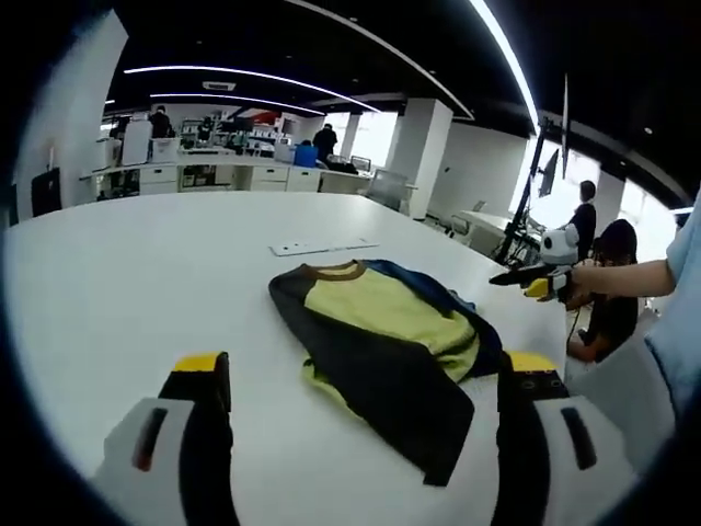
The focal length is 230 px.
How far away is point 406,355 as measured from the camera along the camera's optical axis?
236mm

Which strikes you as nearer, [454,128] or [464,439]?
[464,439]

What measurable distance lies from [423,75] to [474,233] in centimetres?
287.2

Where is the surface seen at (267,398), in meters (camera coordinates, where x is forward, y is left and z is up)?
(0.180, 0.090, -0.136)

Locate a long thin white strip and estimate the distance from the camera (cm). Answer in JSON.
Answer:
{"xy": [323, 246], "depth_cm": 53.8}

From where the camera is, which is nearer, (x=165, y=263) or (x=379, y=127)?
(x=165, y=263)

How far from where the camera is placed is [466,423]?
0.17 meters

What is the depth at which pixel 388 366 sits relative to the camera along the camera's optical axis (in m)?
0.23

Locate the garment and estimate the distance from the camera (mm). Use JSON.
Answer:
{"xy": [378, 345], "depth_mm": 256}

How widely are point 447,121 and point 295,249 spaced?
4.92 meters

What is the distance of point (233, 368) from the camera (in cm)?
19.6

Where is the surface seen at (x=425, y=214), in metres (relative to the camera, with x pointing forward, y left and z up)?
(4.782, -1.378, 0.924)

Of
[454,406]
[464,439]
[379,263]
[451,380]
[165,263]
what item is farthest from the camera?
[379,263]

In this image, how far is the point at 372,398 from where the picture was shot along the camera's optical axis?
193 millimetres

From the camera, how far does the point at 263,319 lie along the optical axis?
27.8 centimetres

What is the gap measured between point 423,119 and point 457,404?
15.667 feet

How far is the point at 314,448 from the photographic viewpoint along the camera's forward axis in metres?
0.14

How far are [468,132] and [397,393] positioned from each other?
570.6cm

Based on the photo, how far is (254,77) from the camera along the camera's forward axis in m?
3.72

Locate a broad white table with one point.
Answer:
(131, 274)
